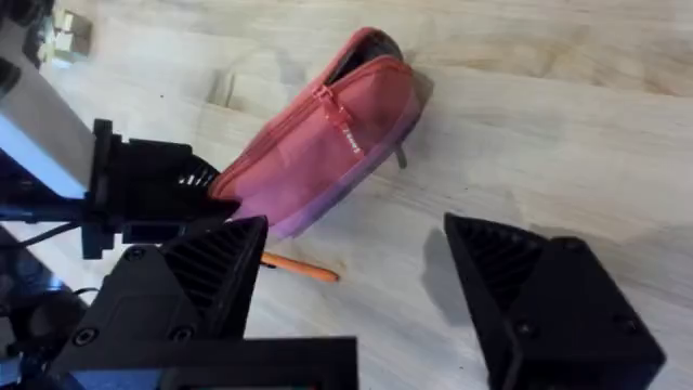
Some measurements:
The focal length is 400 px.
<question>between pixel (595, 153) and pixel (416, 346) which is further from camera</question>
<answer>pixel (416, 346)</answer>
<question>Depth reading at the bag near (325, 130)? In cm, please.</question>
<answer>32.7 cm</answer>
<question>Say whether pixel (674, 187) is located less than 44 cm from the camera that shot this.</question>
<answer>yes</answer>
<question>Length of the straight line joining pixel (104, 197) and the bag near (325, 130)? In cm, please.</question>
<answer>17.3 cm</answer>
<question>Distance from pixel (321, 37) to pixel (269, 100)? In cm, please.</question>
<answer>9.5 cm</answer>
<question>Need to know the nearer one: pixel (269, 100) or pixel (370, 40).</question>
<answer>pixel (370, 40)</answer>
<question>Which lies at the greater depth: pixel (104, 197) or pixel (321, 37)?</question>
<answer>pixel (321, 37)</answer>
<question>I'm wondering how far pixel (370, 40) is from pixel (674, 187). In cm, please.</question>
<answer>24.4 cm</answer>
